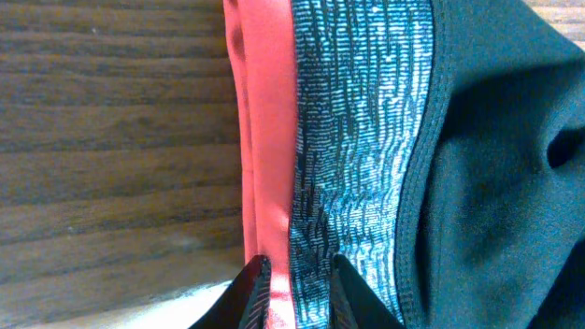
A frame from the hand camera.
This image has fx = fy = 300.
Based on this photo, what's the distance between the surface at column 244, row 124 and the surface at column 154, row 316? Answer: approx. 6.4 cm
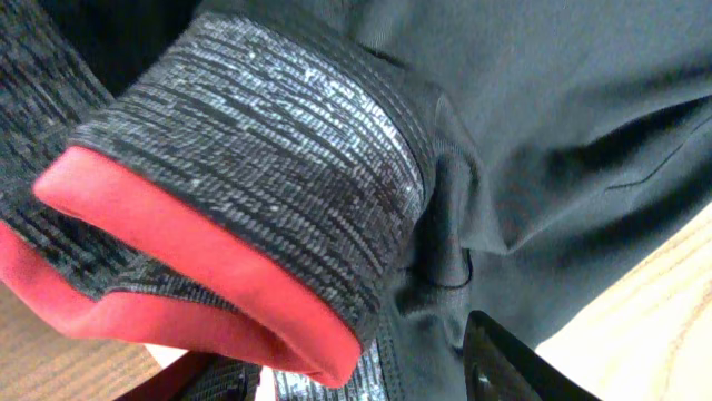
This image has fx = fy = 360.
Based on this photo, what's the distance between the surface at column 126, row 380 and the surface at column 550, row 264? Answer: approx. 16.1 cm
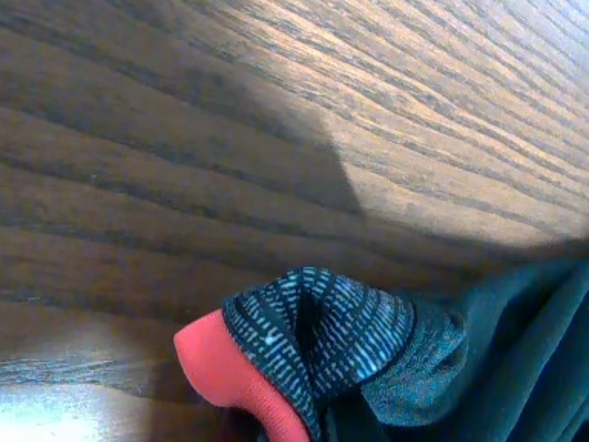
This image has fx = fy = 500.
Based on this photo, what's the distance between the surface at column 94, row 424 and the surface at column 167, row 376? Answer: approx. 1.8 cm
